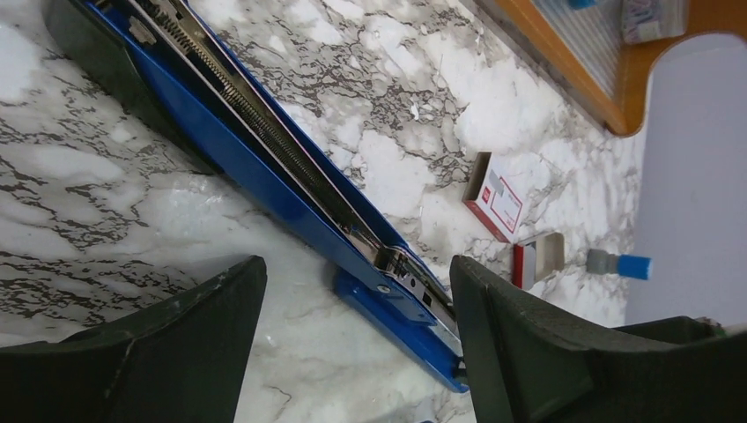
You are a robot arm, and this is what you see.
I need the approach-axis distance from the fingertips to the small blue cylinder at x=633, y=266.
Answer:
roughly 157 millimetres
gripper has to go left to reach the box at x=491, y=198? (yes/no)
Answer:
no
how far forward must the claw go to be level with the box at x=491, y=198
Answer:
roughly 97 millimetres
